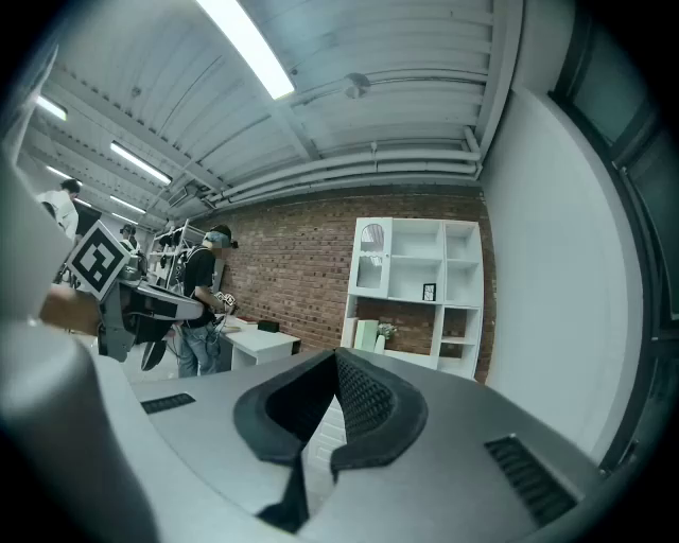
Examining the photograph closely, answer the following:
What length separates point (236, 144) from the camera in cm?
157.9

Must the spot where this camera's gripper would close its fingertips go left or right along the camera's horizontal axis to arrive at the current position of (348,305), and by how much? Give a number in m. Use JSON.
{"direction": "right", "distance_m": 0.092}

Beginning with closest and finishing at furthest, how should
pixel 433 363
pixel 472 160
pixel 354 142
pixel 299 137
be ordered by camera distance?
pixel 433 363 → pixel 472 160 → pixel 299 137 → pixel 354 142

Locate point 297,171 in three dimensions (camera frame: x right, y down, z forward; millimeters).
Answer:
(-442, -1086, 1588)

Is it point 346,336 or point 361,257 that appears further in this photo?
point 361,257

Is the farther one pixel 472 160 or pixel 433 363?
pixel 472 160

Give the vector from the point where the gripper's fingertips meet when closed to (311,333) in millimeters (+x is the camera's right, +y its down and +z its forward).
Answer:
(-262, 609, 1464)

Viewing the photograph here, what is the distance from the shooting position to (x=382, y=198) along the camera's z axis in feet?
5.425

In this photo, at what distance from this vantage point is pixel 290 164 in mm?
1965

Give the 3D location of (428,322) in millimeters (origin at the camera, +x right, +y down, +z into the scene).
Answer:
(791, 470, 1254)

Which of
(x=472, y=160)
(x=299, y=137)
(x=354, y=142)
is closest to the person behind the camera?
(x=472, y=160)

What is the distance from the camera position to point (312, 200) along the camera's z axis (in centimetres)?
195.6

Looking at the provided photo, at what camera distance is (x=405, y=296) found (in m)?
1.307

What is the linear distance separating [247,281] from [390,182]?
2189 millimetres

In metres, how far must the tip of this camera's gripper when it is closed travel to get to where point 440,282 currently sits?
1.241

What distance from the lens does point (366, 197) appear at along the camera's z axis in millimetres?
1720

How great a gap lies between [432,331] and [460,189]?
1.511 meters

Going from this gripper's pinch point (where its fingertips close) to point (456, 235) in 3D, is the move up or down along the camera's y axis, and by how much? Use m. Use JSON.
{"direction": "up", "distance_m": 0.344}

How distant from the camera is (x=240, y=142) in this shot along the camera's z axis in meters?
1.554

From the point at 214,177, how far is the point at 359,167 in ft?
8.262

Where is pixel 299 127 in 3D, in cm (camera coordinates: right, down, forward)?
(-39.6, -148.5, 133.6)

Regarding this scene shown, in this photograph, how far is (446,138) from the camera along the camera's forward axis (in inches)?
47.69

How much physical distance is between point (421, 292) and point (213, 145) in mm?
3087

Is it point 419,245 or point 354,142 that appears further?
point 354,142

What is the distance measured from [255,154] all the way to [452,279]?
2714 millimetres

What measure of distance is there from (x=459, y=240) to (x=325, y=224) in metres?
1.394

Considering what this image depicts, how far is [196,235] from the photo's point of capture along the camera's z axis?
2.123m
